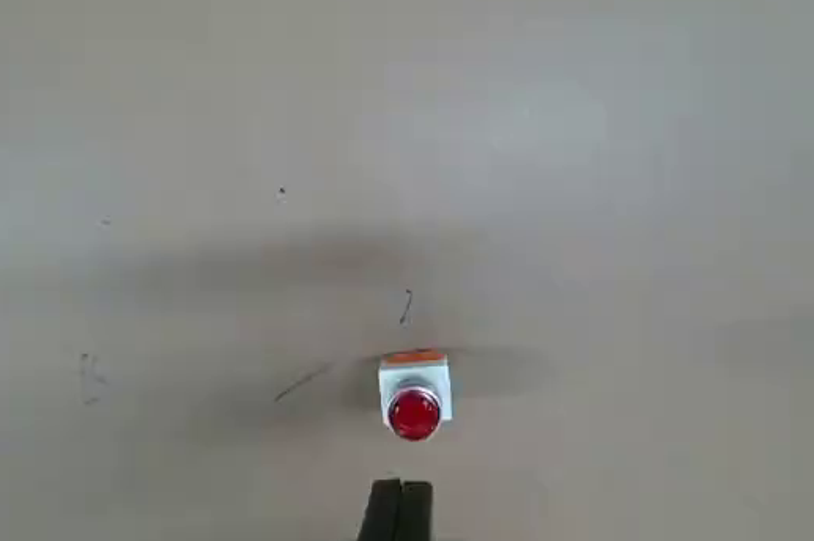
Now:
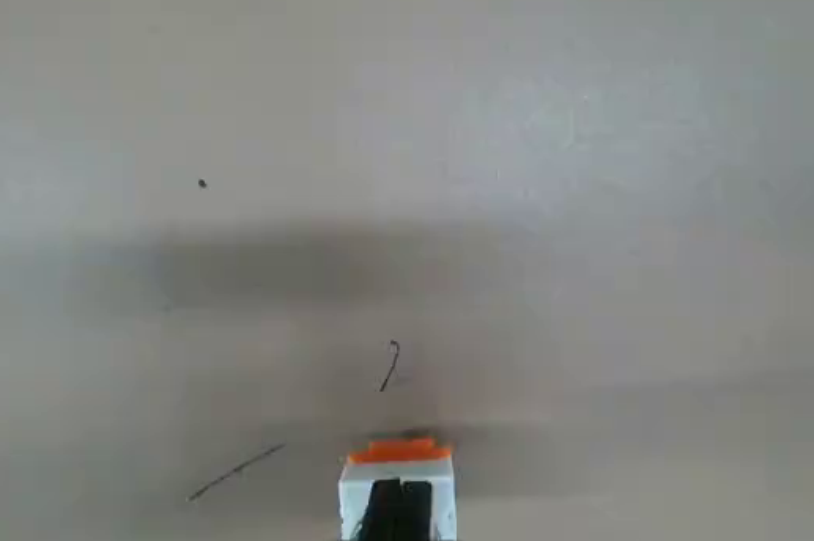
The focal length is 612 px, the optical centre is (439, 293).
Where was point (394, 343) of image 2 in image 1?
[408, 291]
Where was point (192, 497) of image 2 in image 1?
[274, 399]
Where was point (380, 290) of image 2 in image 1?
[397, 256]
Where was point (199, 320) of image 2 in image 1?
[278, 279]
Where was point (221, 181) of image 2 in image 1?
[291, 187]
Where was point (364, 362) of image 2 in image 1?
[388, 304]
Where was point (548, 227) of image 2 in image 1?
[507, 212]
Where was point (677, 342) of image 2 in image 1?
[596, 286]
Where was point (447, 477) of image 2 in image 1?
[445, 369]
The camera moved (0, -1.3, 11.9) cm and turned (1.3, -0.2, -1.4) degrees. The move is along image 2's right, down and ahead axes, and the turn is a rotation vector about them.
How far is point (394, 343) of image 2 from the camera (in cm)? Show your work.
Match in image 1: (408, 291)
Lens distortion: small
With the camera's turn undone = (408, 291) rotated by (-1.3, 0.2, 1.4) degrees = (410, 304)
Disparity in y = 304 - 343 = -39 px
Pixels from centre = 304 - 293 = 11 px
Depth = (focal length × move down - pixels from centre × move ahead) / disparity = (612 × (-1.3) - 11 × 11.9) / (-39) = (-795.6 - 130.9) / (-39) = -926.5 / (-39) = 23.8 cm
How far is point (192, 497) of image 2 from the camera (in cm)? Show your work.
Match in image 1: (274, 399)
Lens distortion: small
With the camera's turn undone = (274, 399) rotated by (-1.3, 0.2, 1.4) degrees = (273, 409)
Disparity in y = 409 - 497 = -88 px
Pixels from centre = 409 - 293 = 116 px
Depth = (focal length × move down - pixels from centre × move ahead) / disparity = (612 × (-1.3) - 116 × 11.9) / (-88) = (-795.6 - 1380.4) / (-88) = -2176 / (-88) = 24.7 cm
